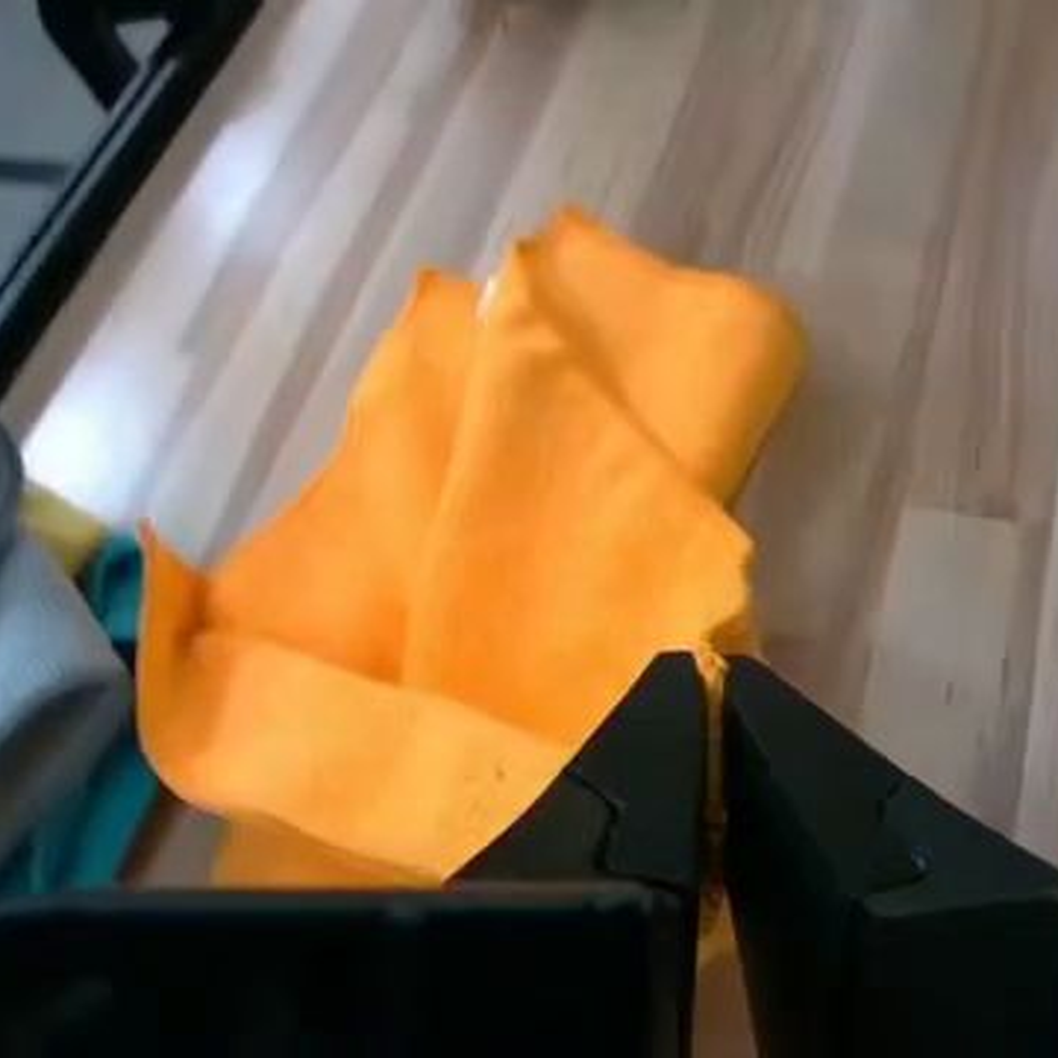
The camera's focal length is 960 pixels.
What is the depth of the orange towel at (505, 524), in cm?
28.2
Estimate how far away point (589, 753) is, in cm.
7.8
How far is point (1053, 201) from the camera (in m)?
0.337
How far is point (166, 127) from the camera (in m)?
0.449
